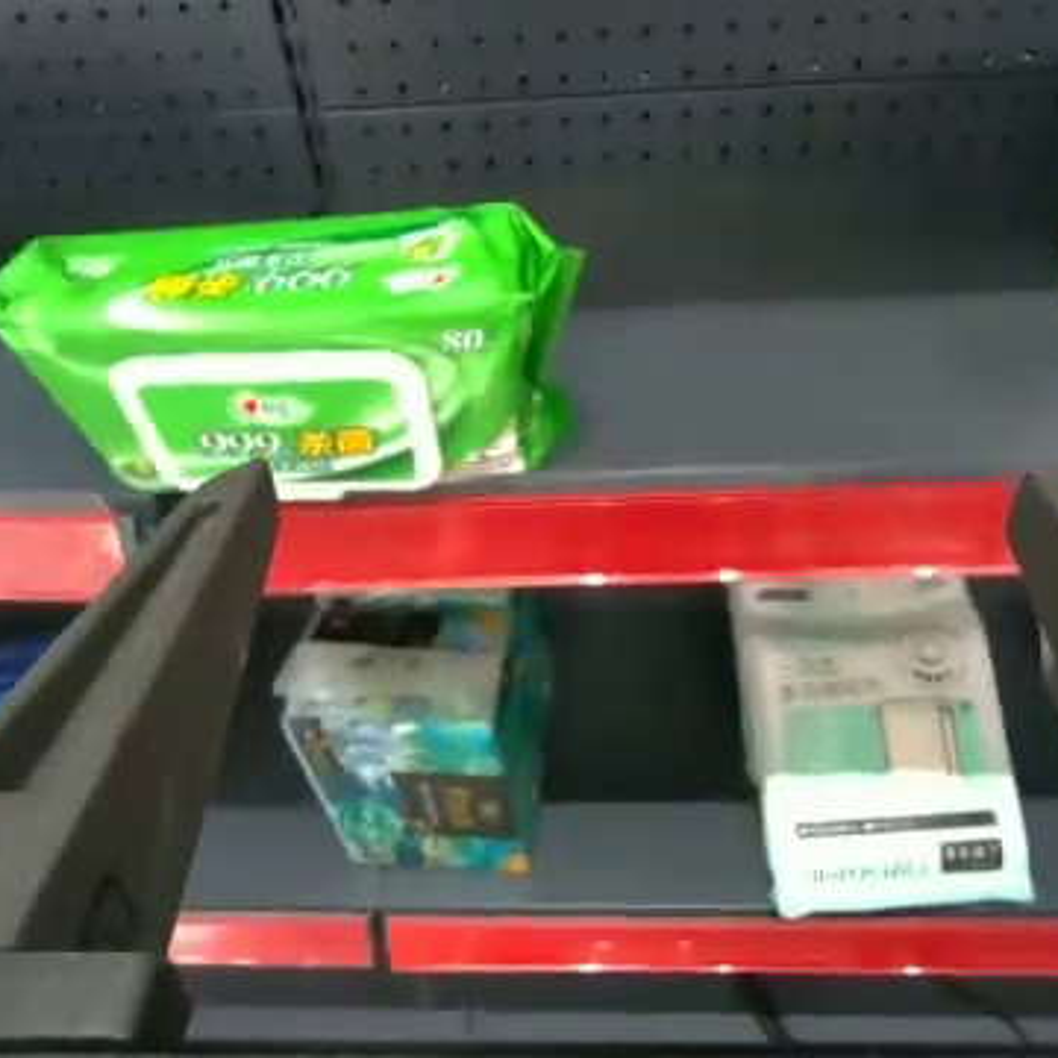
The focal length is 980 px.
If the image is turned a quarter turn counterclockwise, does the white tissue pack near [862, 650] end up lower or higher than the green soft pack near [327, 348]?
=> higher
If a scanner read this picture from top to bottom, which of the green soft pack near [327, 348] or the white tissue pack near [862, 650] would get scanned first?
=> the green soft pack
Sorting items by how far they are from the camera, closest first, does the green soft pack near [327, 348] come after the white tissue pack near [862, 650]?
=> no
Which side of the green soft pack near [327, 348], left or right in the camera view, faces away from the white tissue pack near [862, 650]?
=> left
